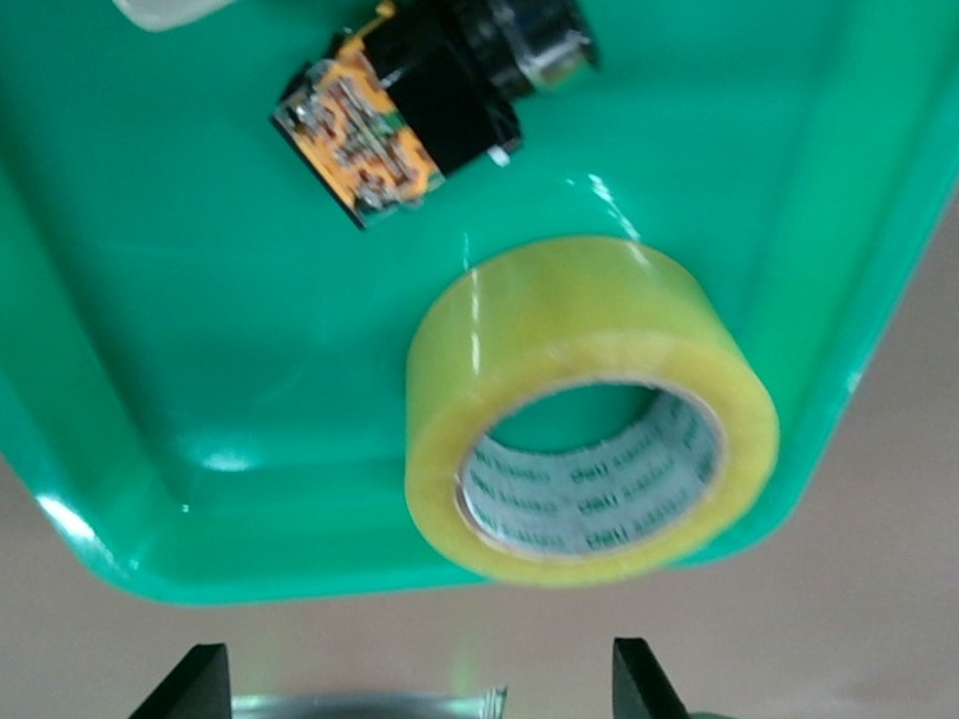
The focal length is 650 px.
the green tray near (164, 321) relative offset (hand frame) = left by 8 cm / up by 9 cm / forward by 4 cm
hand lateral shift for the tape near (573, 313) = right by 4 cm
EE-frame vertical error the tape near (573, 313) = up by 9 cm
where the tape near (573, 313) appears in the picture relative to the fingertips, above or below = above
